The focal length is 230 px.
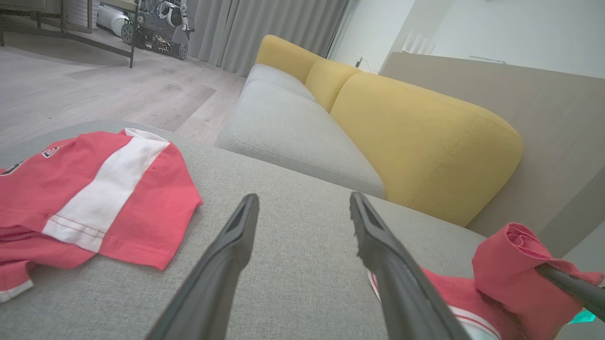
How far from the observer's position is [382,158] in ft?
3.012

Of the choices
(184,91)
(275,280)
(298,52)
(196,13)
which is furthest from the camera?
(196,13)

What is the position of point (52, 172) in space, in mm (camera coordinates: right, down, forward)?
(-225, -8, 196)

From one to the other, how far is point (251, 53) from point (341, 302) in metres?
3.760

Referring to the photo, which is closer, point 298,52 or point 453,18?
point 453,18

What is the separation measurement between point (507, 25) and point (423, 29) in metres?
0.612

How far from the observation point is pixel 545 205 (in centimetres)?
65.1

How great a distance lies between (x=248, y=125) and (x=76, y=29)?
2894mm

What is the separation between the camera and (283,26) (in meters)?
3.228

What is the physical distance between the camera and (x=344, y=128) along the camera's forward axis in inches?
52.89

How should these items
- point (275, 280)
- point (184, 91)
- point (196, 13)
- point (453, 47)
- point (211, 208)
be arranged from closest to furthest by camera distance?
point (275, 280)
point (211, 208)
point (453, 47)
point (184, 91)
point (196, 13)

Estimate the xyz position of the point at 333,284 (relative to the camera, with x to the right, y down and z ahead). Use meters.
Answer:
(0.035, 0.119, 0.262)

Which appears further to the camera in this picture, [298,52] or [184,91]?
[298,52]

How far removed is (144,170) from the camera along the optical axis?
248mm

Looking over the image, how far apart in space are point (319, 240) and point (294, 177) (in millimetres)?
179

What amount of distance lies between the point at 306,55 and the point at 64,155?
9.220 ft

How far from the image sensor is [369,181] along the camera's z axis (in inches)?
29.45

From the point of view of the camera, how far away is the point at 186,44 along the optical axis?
2821mm

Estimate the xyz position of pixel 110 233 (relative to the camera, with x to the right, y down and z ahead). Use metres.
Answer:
(-0.170, 0.046, 0.198)

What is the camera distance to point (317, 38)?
3355 millimetres

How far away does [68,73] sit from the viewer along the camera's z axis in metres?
1.274

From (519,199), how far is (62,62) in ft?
8.090
